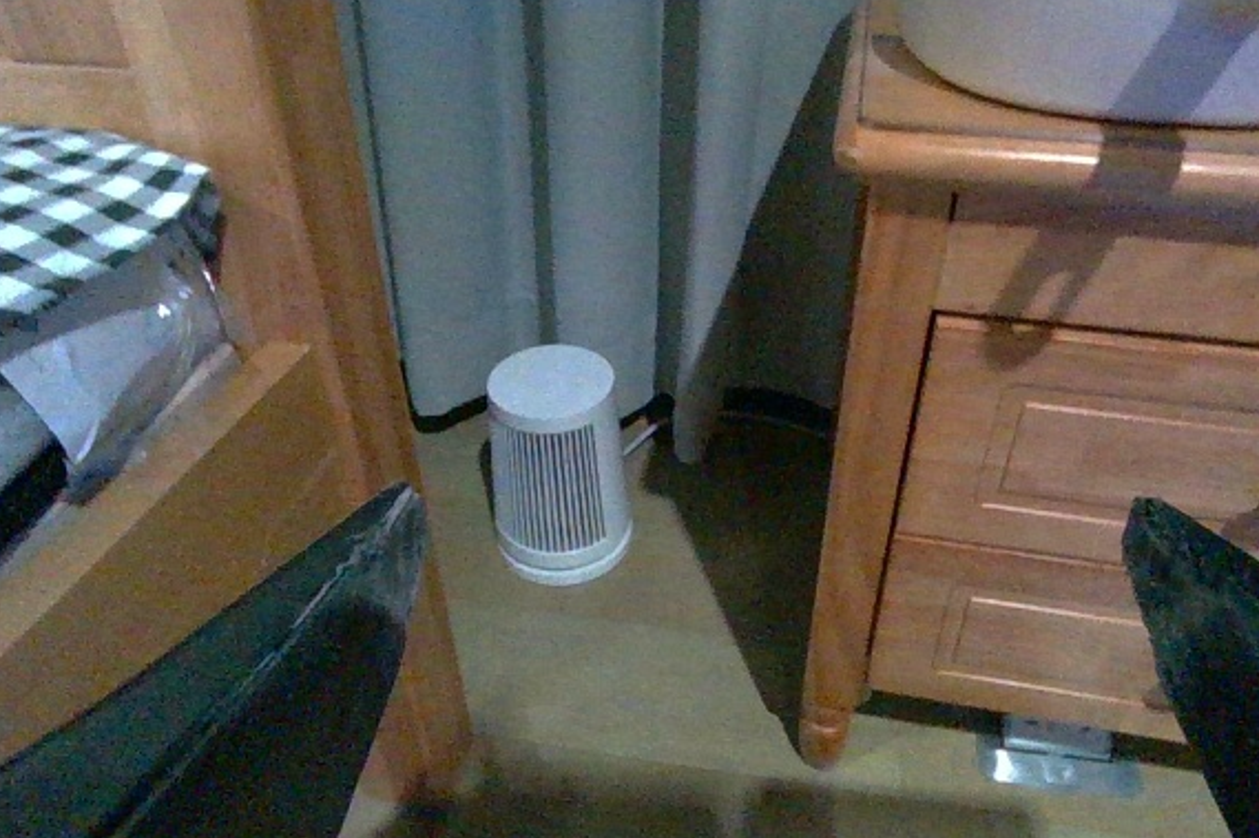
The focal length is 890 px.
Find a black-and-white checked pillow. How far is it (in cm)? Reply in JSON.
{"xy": [87, 206], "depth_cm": 32.2}
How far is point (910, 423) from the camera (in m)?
0.476
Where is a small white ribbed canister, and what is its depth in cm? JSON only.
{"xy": [560, 467], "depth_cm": 77.4}
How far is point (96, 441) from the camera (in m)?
0.309
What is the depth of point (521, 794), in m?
0.629
